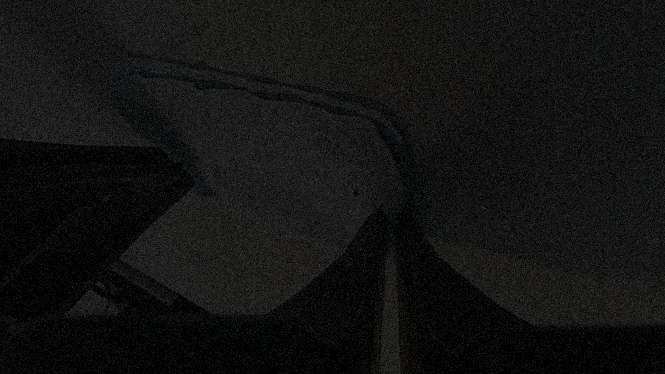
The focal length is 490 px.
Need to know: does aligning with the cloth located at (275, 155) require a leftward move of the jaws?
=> yes
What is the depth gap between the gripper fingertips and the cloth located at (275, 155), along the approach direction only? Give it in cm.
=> Something like 2.6 centimetres.
